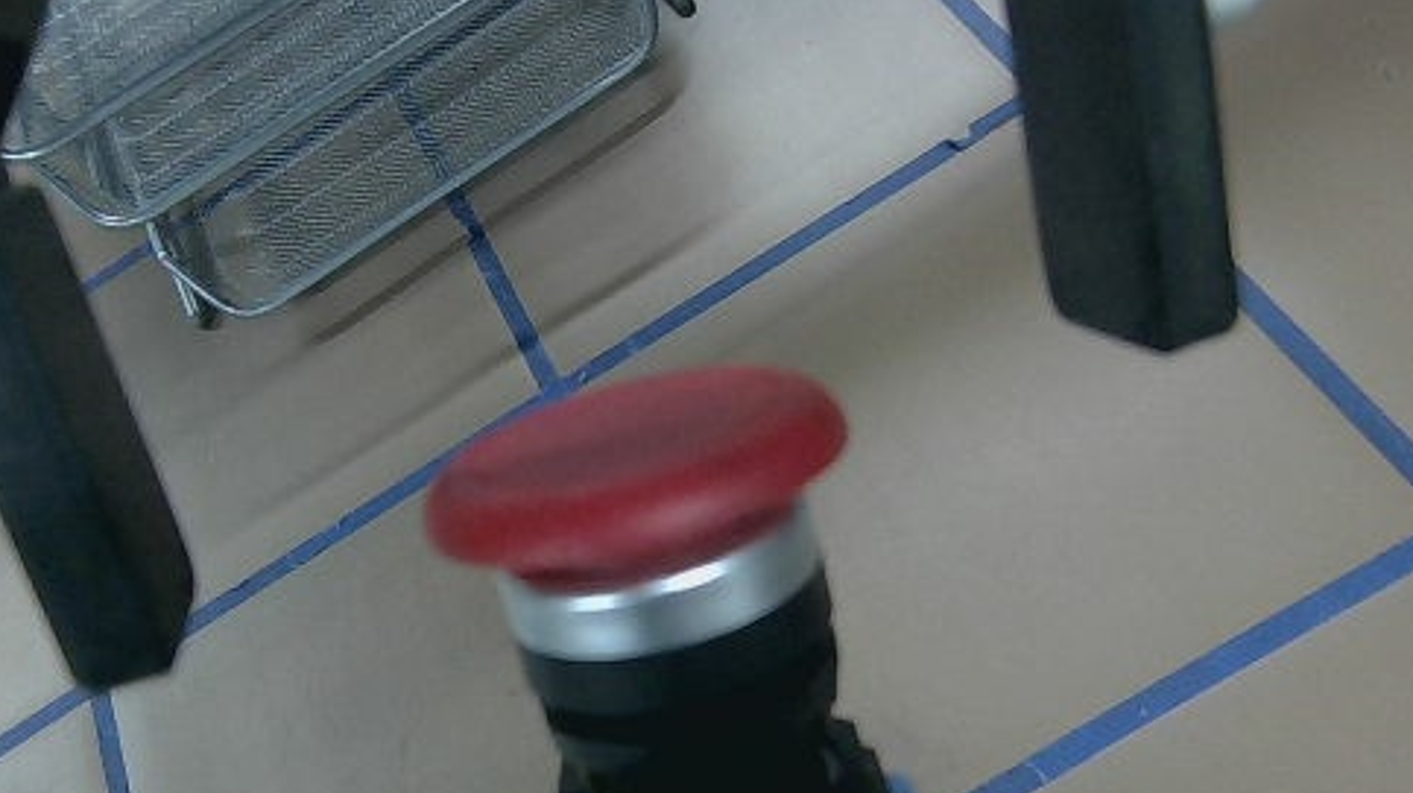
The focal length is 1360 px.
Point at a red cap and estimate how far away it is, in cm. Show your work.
Location: (627, 484)
Opposite edges: (431, 536), (843, 424)
Span in the image = sqrt((843 - 431)**2 + (536 - 424)**2) = 427 px
True span ~ 3.7 cm
Distance = focal length * true span / span in the image = 1360 * 3.7 / 427 = 11.8 cm
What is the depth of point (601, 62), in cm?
64.5
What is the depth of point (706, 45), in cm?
64.3
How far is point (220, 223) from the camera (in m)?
0.70
